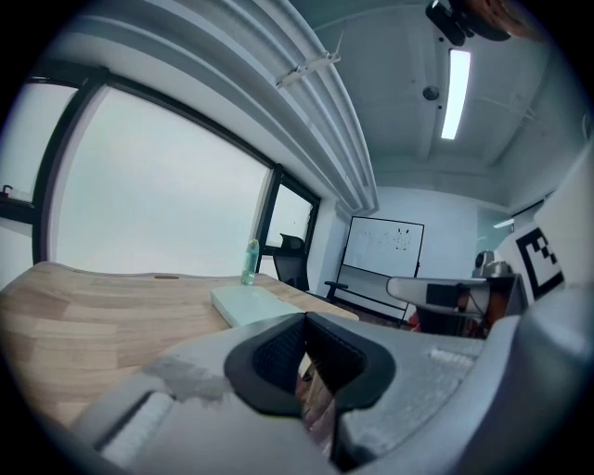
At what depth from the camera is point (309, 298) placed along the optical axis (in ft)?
2.568

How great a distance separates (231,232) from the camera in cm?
113.1

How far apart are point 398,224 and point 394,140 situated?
1.630 m

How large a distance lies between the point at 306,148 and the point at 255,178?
564 millimetres

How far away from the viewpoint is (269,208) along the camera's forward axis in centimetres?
131.2

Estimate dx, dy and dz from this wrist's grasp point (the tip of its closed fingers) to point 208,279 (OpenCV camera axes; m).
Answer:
(-0.510, 0.166, 0.564)

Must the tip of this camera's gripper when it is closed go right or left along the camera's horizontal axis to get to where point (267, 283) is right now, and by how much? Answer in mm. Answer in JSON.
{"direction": "left", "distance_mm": 218}

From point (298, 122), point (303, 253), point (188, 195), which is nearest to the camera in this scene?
point (188, 195)

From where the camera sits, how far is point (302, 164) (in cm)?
122.4

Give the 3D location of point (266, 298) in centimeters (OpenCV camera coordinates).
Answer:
(-13.2, 23.5, 53.0)

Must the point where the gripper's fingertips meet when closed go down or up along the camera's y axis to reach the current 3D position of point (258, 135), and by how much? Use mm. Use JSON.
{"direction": "up", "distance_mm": 853}

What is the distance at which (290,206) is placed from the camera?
1624mm

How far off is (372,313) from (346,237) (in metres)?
1.467

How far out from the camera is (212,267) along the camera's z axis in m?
1.029

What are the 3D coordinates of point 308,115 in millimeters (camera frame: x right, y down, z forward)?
(65, -926, 835)

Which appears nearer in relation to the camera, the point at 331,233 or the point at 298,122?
the point at 298,122

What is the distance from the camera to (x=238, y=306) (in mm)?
414

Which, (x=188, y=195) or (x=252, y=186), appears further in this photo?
(x=252, y=186)

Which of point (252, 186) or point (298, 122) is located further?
point (252, 186)

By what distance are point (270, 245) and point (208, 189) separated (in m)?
0.813

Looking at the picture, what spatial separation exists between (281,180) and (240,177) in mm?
443

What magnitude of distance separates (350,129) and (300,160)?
500mm

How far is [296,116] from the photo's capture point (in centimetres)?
88.9

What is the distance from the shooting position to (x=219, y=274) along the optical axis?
1090mm

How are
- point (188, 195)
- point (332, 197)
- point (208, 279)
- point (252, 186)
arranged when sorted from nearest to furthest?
point (208, 279), point (188, 195), point (252, 186), point (332, 197)

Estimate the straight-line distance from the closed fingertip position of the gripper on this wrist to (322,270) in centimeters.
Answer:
185.2

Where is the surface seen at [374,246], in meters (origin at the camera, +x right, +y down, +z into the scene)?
(1.196, 0.104, 2.083)
